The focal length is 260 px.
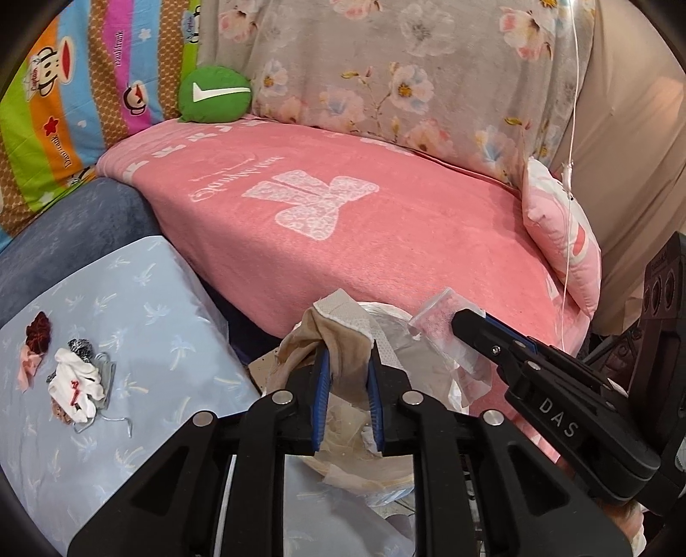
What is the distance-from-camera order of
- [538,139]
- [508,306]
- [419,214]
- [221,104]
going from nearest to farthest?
[508,306], [419,214], [538,139], [221,104]

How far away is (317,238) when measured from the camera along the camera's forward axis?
423mm

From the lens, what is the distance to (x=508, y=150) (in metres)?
0.689

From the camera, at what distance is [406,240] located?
46.9cm

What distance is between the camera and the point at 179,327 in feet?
1.003

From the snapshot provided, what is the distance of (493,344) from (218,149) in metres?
0.827

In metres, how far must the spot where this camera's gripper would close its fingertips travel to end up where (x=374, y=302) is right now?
0.247

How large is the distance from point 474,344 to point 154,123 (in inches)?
51.30

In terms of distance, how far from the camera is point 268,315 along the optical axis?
0.505 m

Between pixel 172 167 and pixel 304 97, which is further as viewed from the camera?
pixel 304 97

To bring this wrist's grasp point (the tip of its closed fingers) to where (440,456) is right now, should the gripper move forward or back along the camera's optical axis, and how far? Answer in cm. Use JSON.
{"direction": "back", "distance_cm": 7.8}

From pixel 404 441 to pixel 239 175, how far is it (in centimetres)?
62.6

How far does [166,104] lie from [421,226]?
1171 millimetres

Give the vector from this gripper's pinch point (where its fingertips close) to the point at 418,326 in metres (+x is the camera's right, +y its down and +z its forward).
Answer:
(0.046, -0.004, 0.039)

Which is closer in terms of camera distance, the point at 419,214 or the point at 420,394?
the point at 420,394

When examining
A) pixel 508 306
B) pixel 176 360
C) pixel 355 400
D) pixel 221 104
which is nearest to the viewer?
pixel 355 400

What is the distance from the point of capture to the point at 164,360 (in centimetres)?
26.7

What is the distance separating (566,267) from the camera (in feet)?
1.593

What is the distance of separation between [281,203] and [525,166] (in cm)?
73.1

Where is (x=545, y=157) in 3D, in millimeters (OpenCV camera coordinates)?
(635, -396, 609)

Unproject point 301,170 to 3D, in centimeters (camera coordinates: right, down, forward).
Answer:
(-11.7, -27.0, 60.1)

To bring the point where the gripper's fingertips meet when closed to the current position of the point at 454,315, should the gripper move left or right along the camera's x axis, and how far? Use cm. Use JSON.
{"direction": "right", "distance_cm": 6.8}

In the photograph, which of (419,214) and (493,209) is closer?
(419,214)

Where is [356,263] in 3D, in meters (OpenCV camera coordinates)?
(0.012, -0.025, 0.400)

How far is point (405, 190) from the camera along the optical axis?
0.608 m

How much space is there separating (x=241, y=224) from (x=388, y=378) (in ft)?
1.359

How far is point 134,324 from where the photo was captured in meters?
0.286
